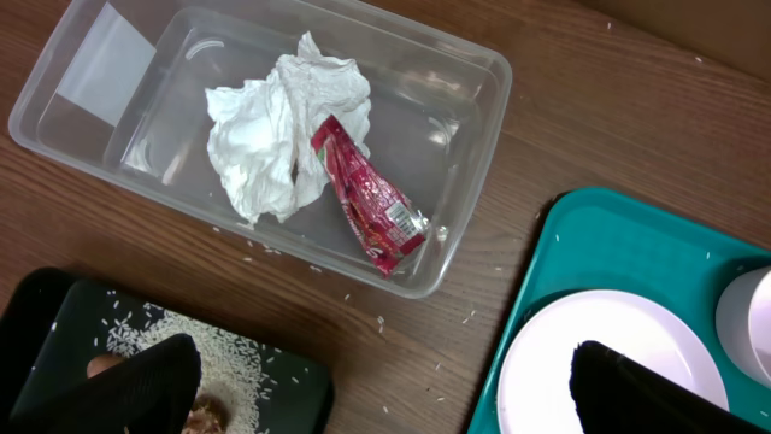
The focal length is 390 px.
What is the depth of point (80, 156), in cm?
33.6
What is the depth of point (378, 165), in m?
0.373
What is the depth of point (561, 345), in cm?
34.3
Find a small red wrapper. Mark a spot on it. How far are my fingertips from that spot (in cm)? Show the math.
Where the fingertips would meet: at (383, 357), depth ≈ 9.5 cm
Small red wrapper: at (387, 223), depth ≈ 34.4 cm
Forward = object depth - fingertip depth = 34.4 - 9.5 = 24.9 cm
Right of the fingertips ≈ 0.1 cm
Down from the fingertips ≈ -2.9 cm
Total distance = sqrt(forward^2 + right^2 + down^2) = sqrt(24.9^2 + 0.1^2 + (-2.9)^2) = 25.1 cm
